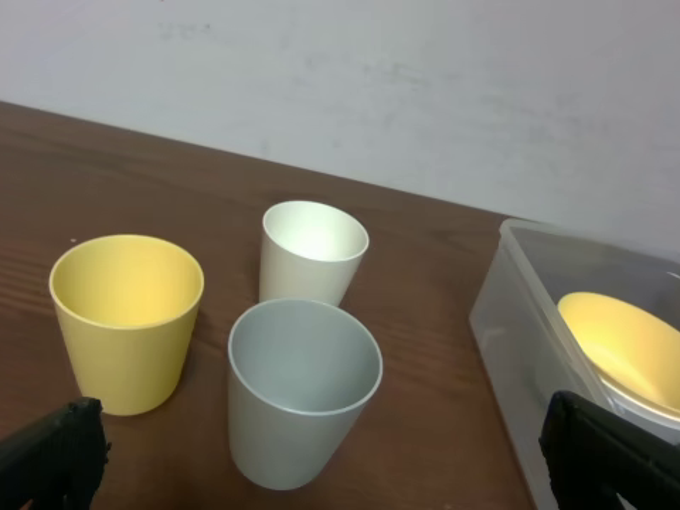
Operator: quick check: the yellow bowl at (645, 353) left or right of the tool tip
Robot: Right
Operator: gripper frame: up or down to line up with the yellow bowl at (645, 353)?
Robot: Down
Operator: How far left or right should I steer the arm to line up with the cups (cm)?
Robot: Left: 0.6 centimetres
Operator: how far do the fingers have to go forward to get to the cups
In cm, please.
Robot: ~14.7 centimetres
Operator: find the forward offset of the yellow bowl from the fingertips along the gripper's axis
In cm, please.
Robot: ~21.7 centimetres
